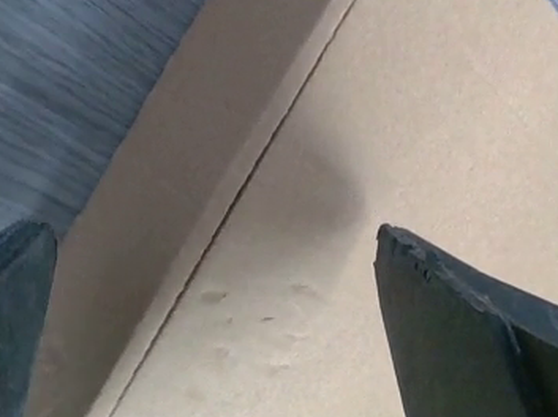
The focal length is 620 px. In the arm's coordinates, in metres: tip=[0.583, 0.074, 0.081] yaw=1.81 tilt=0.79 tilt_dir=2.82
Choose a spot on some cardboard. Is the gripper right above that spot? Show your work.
Cardboard: at (375, 71)
Going straight down, the gripper lands at: (213, 238)
Offset right in the picture ≈ 0.036 m
Offset up in the picture ≈ 0.040 m
Picture right, in the arm's axes = (cos(yaw), sin(yaw)) = (cos(1.81), sin(1.81)) = (-0.237, 0.972)
Picture up, in the arm's axes = (-sin(yaw), cos(yaw)) = (-0.972, -0.237)
Move = offset right × picture right + offset up × picture up = 0.036 × (-0.237, 0.972) + 0.040 × (-0.972, -0.237) = (-0.047, 0.026) m
New position = tip + move = (0.583, 0.074) + (-0.047, 0.026) = (0.536, 0.100) m
Length of the move = √((-0.047)² + 0.026²) = 0.054 m
Lined up (within 0.02 m)? 0.054 ≥ 0.02, so no
